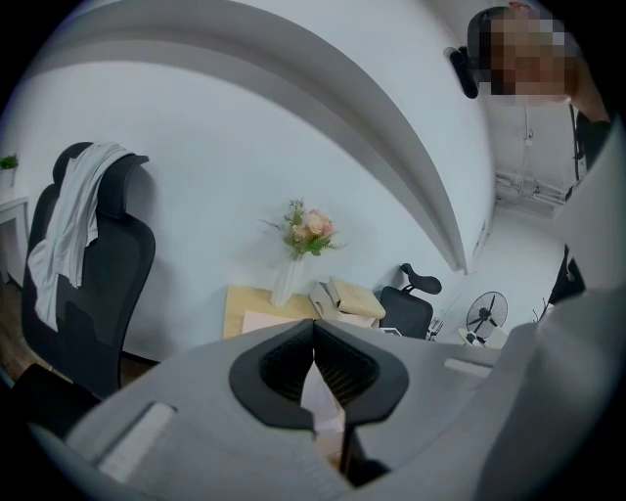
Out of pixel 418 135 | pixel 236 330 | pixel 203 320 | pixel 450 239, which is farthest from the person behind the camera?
pixel 450 239

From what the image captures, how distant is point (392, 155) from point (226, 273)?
845 millimetres

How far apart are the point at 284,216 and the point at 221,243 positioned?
0.224 metres

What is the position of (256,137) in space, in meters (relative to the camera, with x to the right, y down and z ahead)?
(-0.170, -0.328, 0.355)

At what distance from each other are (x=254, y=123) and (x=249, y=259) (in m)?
0.436

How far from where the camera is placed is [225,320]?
0.352 m

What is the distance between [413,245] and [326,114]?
0.911m

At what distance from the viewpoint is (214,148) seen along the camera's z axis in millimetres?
321

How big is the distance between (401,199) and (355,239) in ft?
1.128

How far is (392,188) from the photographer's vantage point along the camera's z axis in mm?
631

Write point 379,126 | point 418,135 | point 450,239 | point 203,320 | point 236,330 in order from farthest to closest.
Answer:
point 450,239 > point 203,320 > point 379,126 > point 418,135 > point 236,330

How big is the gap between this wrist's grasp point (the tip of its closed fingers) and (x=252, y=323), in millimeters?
291

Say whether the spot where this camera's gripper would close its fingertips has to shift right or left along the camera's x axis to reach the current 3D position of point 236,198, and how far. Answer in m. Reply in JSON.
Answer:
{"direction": "left", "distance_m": 0.245}

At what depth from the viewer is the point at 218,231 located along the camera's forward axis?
41.5 centimetres

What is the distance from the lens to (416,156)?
48.7cm

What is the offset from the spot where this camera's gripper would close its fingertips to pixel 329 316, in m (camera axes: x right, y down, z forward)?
(0.045, 0.198, 0.410)

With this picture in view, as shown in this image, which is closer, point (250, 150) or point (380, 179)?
point (250, 150)

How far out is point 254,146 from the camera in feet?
1.193

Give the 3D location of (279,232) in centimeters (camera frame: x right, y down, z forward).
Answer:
(-12.3, -5.9, 50.0)

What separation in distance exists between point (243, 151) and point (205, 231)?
26.7 centimetres

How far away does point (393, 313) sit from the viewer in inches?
32.15

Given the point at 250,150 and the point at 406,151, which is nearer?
the point at 250,150

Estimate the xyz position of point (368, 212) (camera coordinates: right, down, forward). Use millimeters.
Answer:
(237, -162, 625)

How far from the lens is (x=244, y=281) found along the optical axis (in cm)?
51.2

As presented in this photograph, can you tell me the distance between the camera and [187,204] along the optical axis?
0.345 meters

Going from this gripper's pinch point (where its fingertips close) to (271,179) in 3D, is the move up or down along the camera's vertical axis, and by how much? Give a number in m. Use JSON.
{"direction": "up", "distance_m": 0.269}

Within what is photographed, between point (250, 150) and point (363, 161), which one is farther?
point (363, 161)
